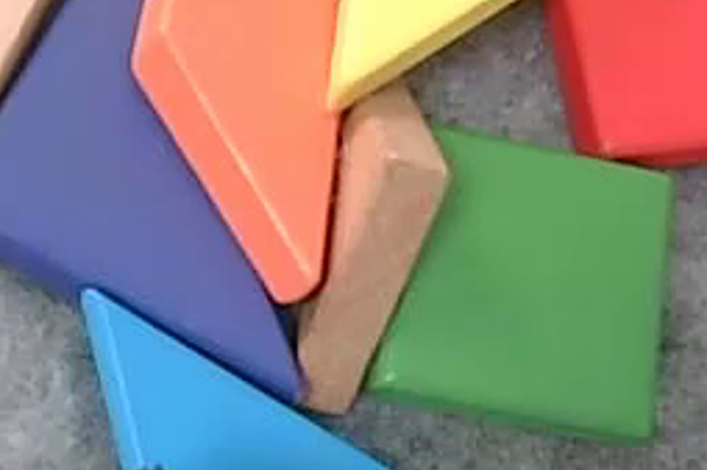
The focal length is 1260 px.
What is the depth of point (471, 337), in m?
0.158
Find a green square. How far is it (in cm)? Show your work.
Pixel: (530, 315)
Edge pixels: (507, 419), (563, 153)
Span in pixels = √((563 − 507)² + (419 − 153)²) = 272 px
Actual span ≈ 3.6 cm
Depth = focal length × actual span ÷ span in pixels = 1260 × 3.6 ÷ 272 = 16.7 cm
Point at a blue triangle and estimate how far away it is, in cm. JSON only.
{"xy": [190, 418], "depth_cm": 14.5}
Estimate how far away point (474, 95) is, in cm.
16.9
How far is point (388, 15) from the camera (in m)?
0.157
